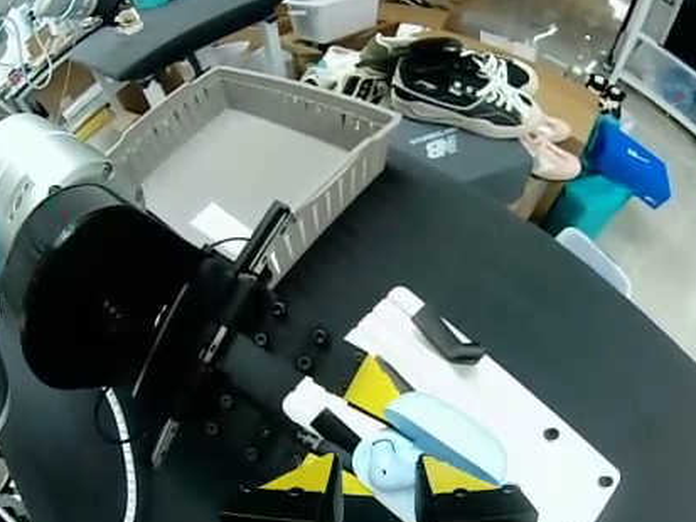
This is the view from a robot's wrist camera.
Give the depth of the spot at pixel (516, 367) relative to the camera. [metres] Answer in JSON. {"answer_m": 0.293}
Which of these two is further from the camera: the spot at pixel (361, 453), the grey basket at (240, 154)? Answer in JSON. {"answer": "grey basket at (240, 154)"}
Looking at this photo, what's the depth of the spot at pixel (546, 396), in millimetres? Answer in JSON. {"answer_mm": 275}
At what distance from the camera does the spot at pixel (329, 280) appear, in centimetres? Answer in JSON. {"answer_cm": 35.7}
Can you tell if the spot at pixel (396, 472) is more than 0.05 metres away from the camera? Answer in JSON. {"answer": true}
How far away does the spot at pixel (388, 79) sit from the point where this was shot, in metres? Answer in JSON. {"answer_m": 0.749}
